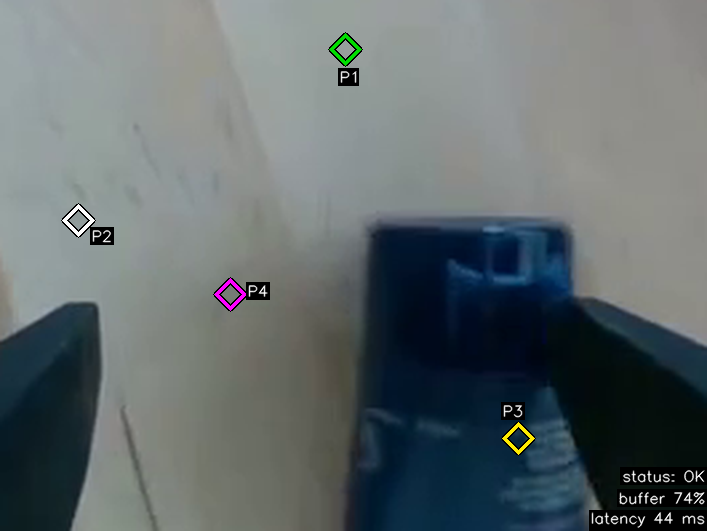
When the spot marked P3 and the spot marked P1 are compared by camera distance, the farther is the spot marked P1.
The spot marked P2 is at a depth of 0.135 m.
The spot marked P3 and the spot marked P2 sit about 0.074 m from each other.
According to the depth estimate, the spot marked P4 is 0.137 m from the camera.
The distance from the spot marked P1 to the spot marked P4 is 0.044 m.
